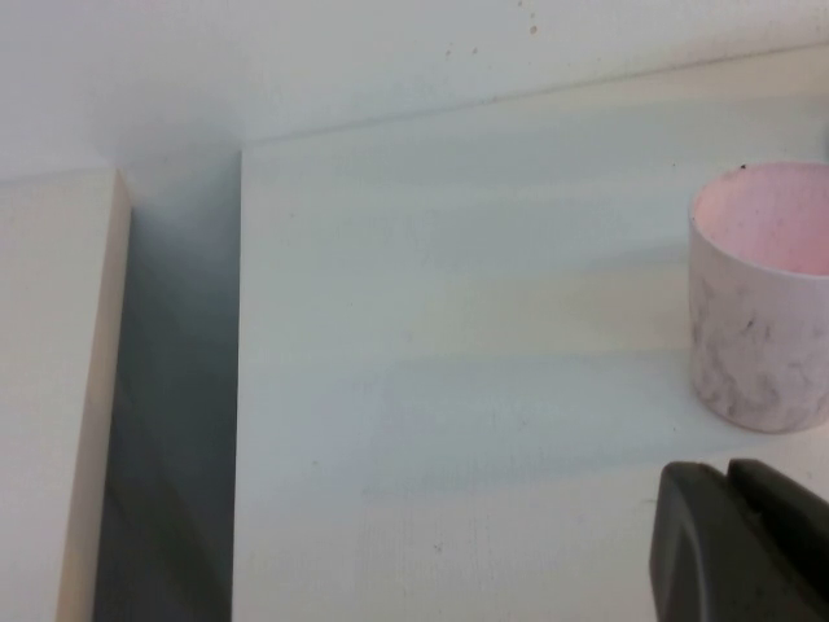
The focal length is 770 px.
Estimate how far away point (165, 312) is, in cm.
58.4
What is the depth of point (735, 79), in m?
0.528
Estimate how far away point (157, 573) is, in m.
0.709
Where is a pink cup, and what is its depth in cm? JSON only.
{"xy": [760, 217], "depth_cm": 30.5}
